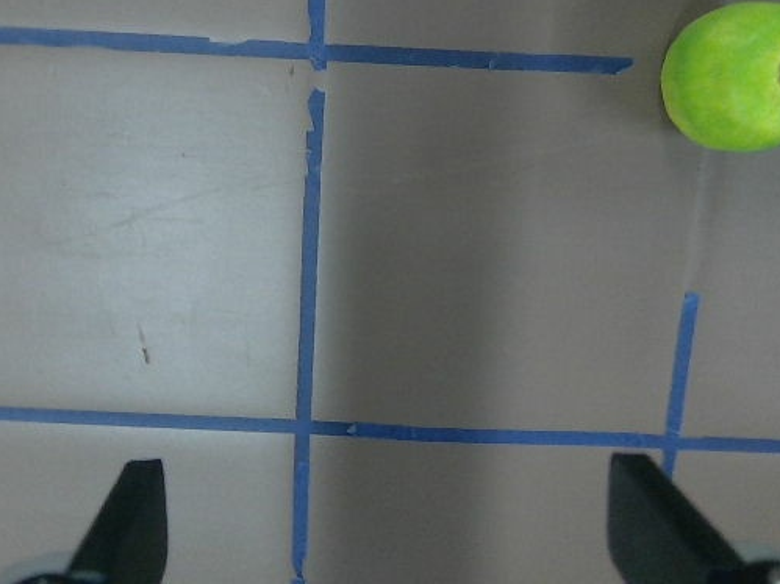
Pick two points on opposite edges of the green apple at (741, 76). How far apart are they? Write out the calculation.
Actual span ≈ 7.7 cm
Opposite edges: (741, 2), (741, 150)
Apparent span = 150 - 2 = 148 px
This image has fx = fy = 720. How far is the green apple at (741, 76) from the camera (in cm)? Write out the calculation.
Depth = focal length · actual span / apparent span = 720 · 7.7 / 148 = 37.5 cm
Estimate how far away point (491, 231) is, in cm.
44.6
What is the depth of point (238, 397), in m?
0.471
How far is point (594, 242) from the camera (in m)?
0.447
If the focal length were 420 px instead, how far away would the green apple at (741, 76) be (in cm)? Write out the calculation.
Depth = focal length · actual span / apparent span = 420 · 7.7 / 148 = 21.9 cm
